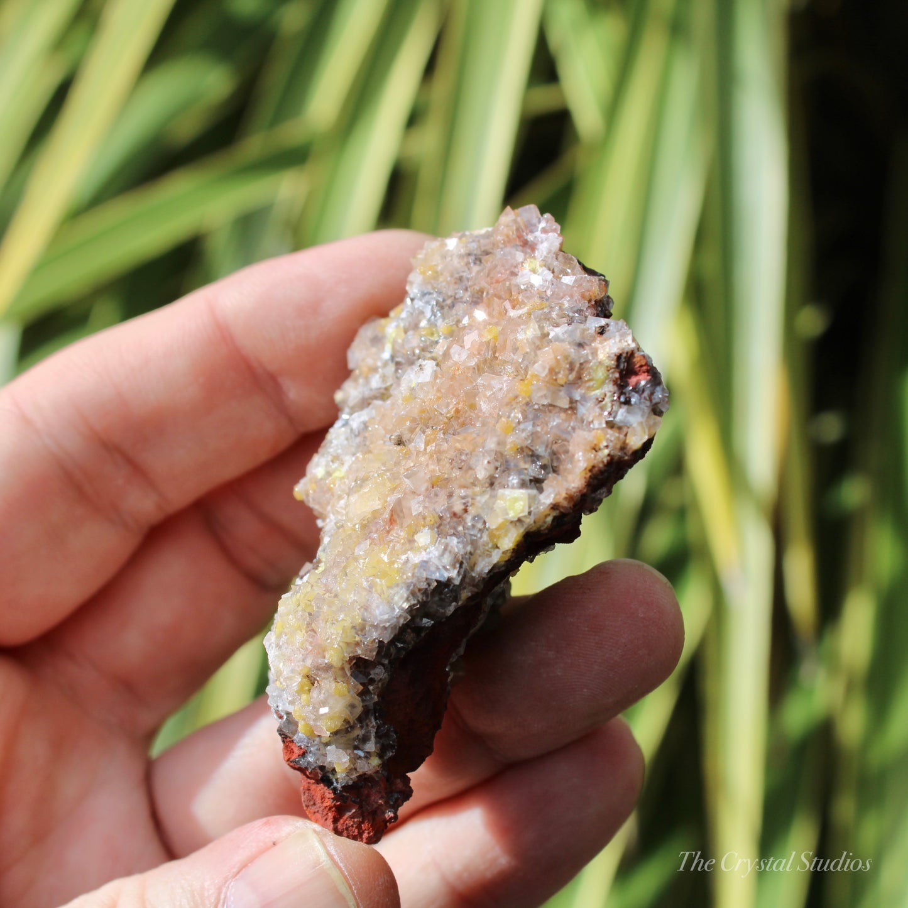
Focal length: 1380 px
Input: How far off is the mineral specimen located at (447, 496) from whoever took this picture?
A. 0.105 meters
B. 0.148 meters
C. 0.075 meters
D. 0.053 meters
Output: B
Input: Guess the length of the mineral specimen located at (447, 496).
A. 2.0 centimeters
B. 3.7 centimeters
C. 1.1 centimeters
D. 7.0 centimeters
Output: D
